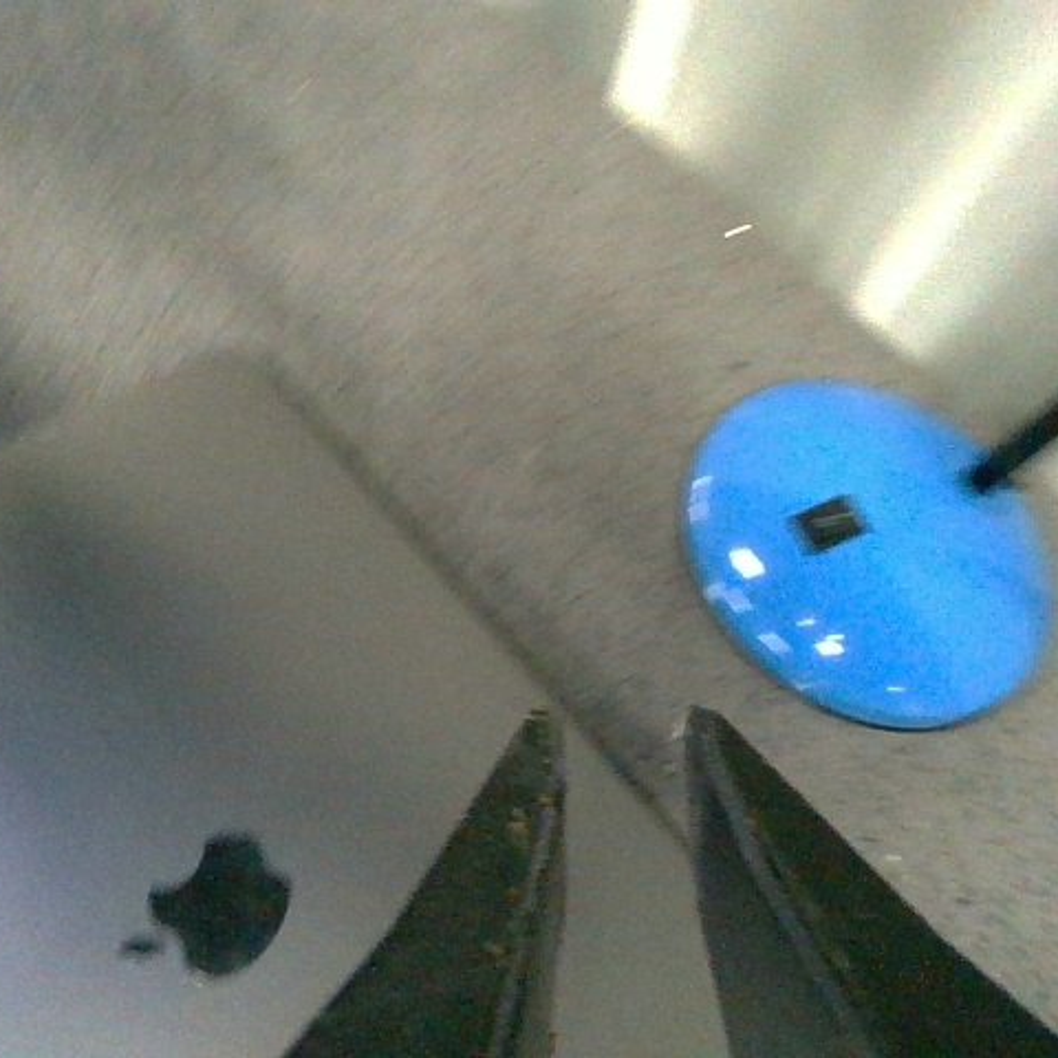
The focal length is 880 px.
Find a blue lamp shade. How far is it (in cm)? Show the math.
Pixel: (887, 585)
Edge pixels: (707, 436), (1031, 673)
Size in the image = sqrt((1031 - 707)^2 + (673 - 436)^2) = 401 px
True size ≈ 13.5 cm
Depth = focal length * true size / size in the image = 880 * 13.5 / 401 = 29.6 cm
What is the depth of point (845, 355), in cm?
36.5
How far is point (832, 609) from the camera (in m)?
0.281
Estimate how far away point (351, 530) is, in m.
0.270
